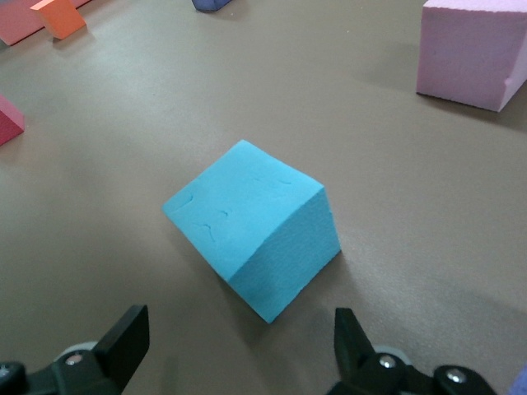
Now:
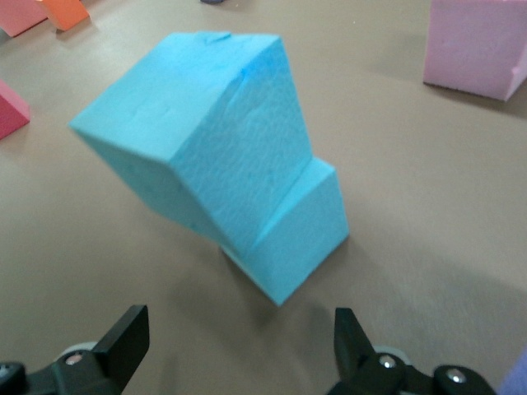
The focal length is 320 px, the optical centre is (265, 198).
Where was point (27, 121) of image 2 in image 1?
[21, 131]
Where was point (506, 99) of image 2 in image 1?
[499, 110]
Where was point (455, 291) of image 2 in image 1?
[449, 309]
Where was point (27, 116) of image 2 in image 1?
[21, 126]
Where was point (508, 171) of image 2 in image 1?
[502, 184]
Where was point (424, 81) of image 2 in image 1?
[417, 92]
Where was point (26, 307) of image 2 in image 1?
[14, 323]
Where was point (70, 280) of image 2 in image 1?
[59, 295]
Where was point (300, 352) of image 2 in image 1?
[290, 372]
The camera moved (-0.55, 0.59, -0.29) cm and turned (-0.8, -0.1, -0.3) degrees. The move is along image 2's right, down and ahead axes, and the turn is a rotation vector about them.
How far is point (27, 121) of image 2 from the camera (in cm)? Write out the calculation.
Same point in image 1: (21, 131)
Lens distortion: small
Without the rotation = (21, 131) rotated by (0.8, 0.1, 0.3) degrees = (22, 125)
Shift in x = 22 − 27 = -5 px, too small to triangulate
Depth by eye ≈ 43.4 cm
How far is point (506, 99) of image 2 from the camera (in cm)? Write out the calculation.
Same point in image 1: (499, 110)
Lens distortion: small
Without the rotation = (499, 110) rotated by (0.8, 0.1, 0.3) degrees = (501, 106)
Shift in y = 106 − 99 = 7 px, too small to triangulate
Depth by eye ≈ 21.6 cm
